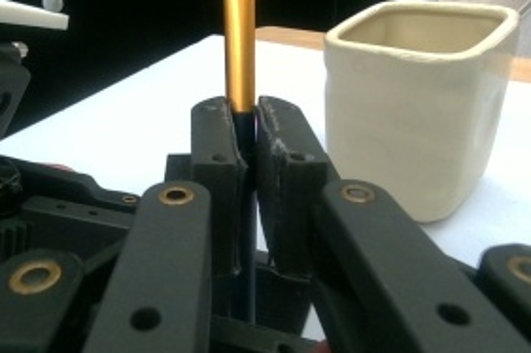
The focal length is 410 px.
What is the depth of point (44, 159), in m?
0.38
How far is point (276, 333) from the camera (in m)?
0.08
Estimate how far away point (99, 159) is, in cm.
36.6
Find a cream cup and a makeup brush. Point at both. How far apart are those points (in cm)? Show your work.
Cream cup: pixel (418, 108), depth ≈ 19.9 cm
Makeup brush: pixel (239, 12), depth ≈ 9.3 cm
Offset across the image ≈ 9.5 cm
Depth offset = 19.9 - 9.3 = 10.6 cm
Distance = √(offset across the image² + depth offset²) = √(9.5² + 10.6²) = 14.2 cm
